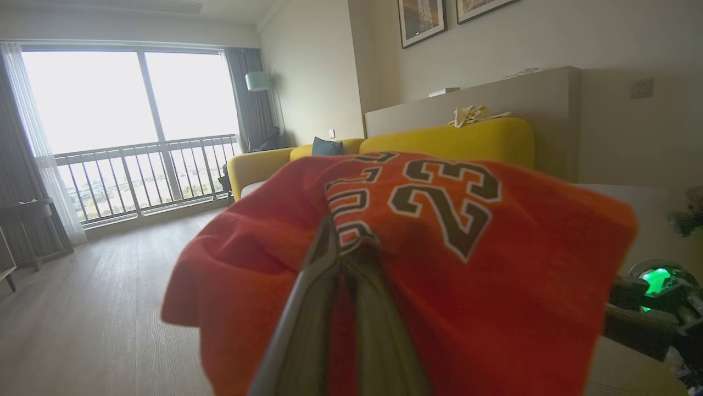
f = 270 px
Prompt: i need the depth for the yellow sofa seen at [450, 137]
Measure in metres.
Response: 1.40 m.

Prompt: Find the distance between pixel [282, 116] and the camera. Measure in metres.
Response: 3.19 m.

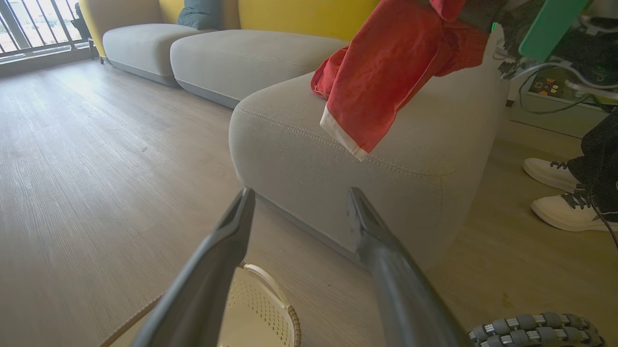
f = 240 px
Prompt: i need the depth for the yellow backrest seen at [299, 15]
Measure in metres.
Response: 1.31 m.

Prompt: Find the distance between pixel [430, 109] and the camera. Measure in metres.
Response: 0.48 m.

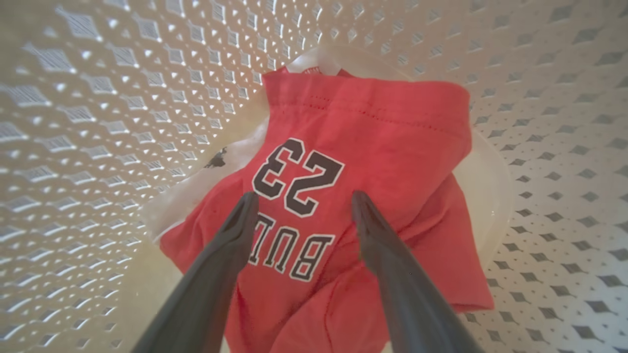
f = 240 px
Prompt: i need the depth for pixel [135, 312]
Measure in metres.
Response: 0.15 m.

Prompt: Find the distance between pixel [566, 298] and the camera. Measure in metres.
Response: 0.10 m.

